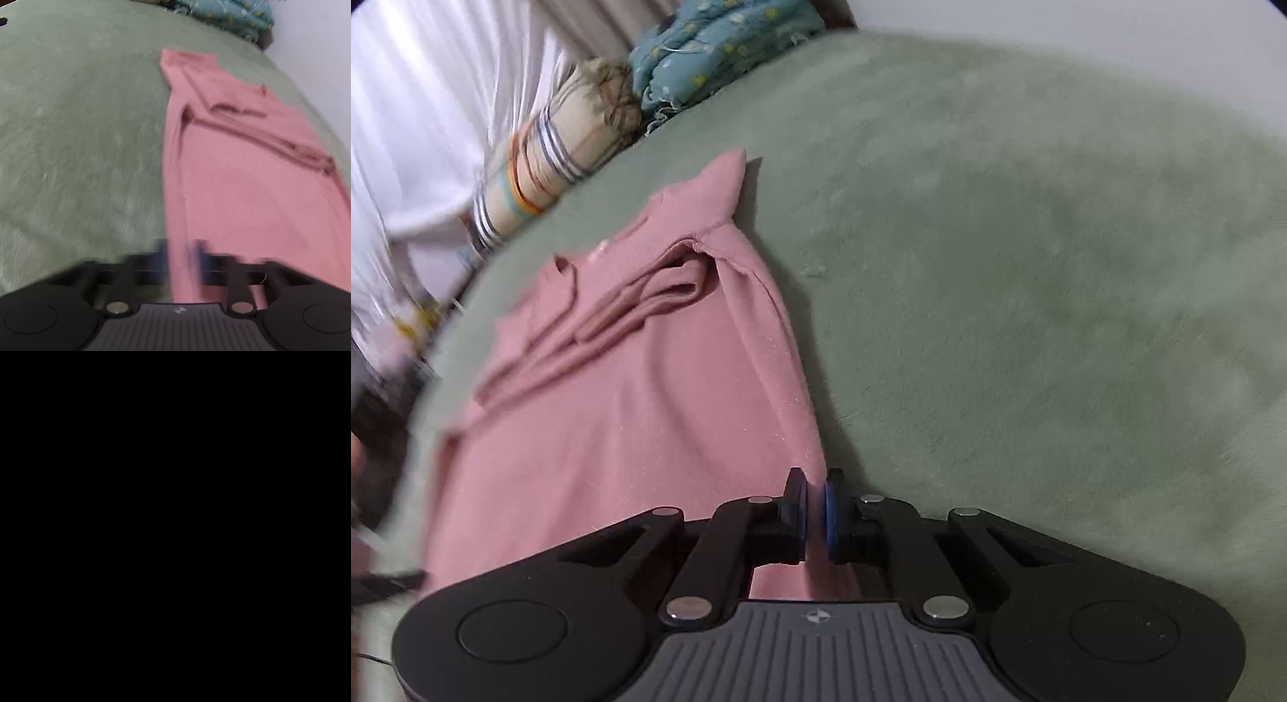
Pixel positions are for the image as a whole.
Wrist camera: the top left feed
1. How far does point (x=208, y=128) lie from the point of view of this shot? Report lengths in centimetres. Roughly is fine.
Roughly 26 centimetres
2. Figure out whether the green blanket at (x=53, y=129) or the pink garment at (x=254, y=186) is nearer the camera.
The green blanket
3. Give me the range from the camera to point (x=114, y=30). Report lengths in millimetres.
Roughly 409 millimetres
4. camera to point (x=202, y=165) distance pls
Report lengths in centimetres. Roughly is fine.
Roughly 22 centimetres
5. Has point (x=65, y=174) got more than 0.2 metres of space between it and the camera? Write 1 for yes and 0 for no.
0
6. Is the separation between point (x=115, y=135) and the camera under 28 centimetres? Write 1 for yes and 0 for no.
1
